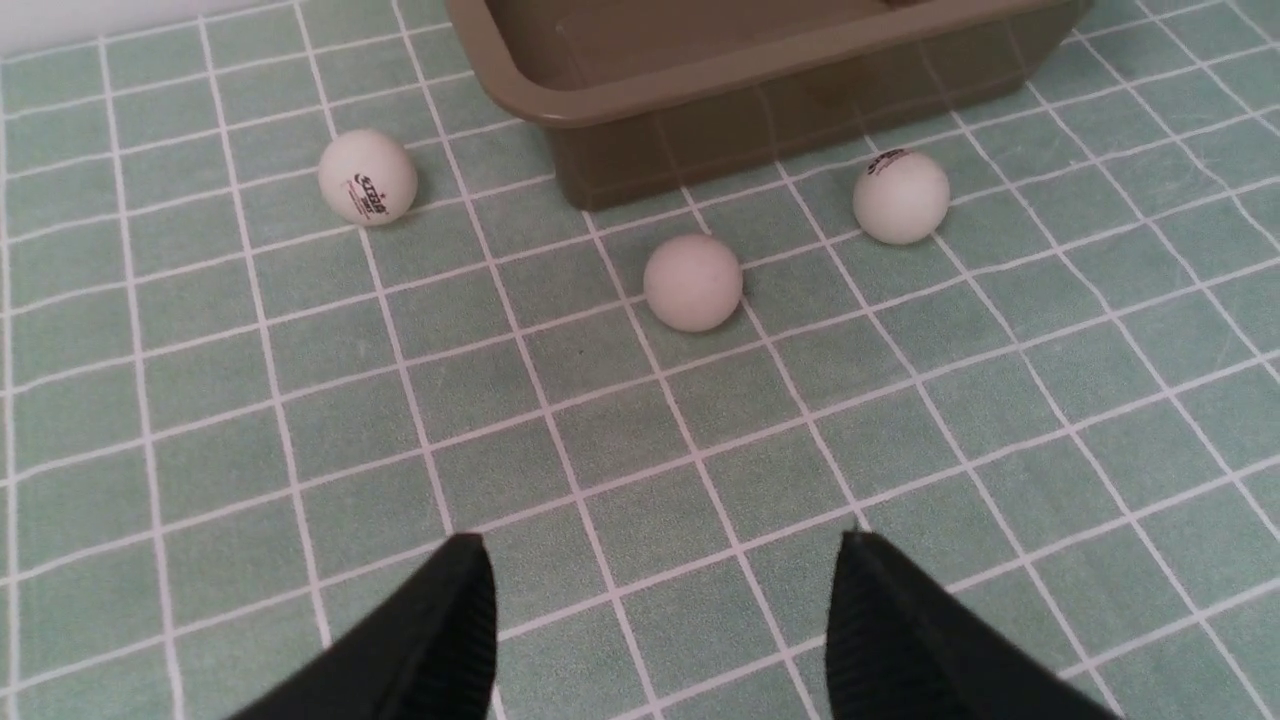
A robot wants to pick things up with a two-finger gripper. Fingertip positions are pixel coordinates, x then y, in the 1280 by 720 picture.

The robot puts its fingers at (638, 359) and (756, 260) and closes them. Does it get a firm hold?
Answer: Yes

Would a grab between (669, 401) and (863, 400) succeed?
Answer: No

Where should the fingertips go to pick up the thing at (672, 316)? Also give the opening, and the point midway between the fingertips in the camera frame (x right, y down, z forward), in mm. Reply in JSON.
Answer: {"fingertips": [[599, 307], [782, 309]], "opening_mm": 75, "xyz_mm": [19, -26, 371]}

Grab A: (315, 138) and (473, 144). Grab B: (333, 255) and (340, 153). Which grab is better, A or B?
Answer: B

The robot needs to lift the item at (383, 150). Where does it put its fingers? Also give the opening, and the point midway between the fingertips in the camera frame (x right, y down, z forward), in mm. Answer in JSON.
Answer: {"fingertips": [[295, 190], [458, 204]], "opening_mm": 71, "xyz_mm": [-117, -76, 396]}

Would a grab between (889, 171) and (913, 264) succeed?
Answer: No

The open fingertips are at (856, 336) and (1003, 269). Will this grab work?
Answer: No

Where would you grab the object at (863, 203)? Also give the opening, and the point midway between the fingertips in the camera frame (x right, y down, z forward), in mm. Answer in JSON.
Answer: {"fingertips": [[826, 251], [958, 184]], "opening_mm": 76, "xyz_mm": [111, -69, 401]}

